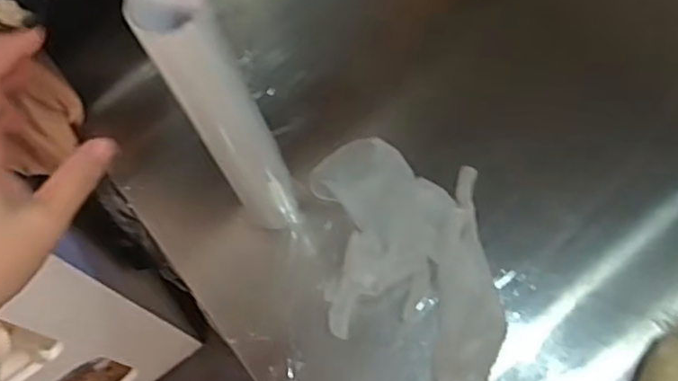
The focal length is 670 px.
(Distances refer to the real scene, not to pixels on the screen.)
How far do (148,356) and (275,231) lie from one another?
826mm

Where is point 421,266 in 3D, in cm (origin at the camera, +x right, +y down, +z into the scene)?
(7.5, 6.9, 60.0)

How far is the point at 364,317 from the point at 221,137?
0.217 m

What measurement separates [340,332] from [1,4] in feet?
1.204

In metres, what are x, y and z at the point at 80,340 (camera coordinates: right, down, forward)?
(-0.470, 0.273, 1.242)

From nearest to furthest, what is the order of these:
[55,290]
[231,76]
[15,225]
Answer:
1. [15,225]
2. [231,76]
3. [55,290]

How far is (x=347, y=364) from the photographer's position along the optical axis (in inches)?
23.44

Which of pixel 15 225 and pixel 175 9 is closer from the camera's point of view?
pixel 15 225

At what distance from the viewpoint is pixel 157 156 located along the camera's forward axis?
0.976m

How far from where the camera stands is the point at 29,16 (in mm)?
473

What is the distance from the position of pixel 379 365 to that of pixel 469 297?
0.100 meters

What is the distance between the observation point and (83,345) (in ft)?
4.096

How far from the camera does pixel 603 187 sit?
1.399 m

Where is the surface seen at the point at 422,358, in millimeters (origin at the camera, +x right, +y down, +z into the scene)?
(74, 149, 589)

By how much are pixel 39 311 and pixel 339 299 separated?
2.561ft

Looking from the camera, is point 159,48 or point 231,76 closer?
point 159,48

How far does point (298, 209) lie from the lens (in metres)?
0.662

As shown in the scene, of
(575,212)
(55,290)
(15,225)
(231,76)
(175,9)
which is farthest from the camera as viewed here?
(575,212)

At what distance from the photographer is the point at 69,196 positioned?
0.348 m

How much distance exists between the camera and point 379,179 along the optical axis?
64.4 cm

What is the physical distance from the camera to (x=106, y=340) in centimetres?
126.7
